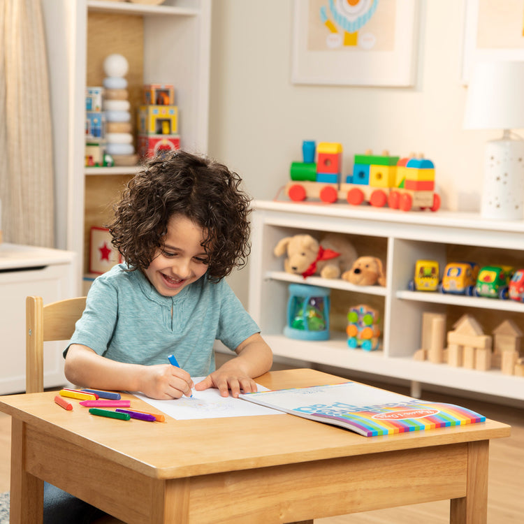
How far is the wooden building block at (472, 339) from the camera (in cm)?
537.6
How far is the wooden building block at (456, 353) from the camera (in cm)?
543.7
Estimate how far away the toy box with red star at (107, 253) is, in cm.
663.0
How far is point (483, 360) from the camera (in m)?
5.347
